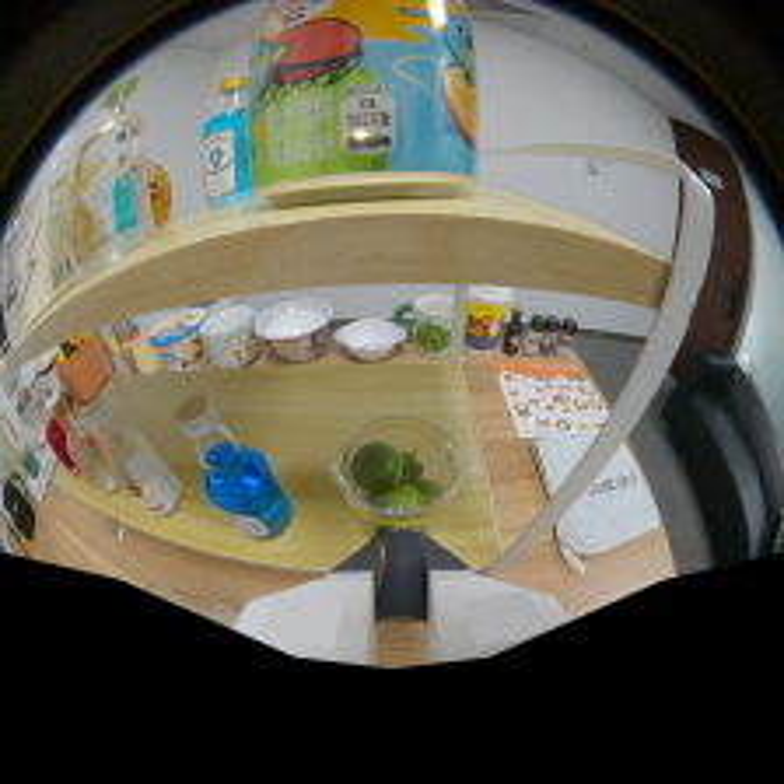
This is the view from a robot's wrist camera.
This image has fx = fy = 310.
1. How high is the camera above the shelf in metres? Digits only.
0.177
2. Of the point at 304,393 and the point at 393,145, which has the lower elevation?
point at 304,393
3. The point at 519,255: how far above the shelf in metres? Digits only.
0.165
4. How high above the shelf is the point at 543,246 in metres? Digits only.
0.167
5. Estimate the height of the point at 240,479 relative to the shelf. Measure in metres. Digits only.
0.058
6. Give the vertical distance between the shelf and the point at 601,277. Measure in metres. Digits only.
0.164
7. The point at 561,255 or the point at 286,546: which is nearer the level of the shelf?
point at 286,546
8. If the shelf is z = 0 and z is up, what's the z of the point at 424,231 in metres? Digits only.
0.168
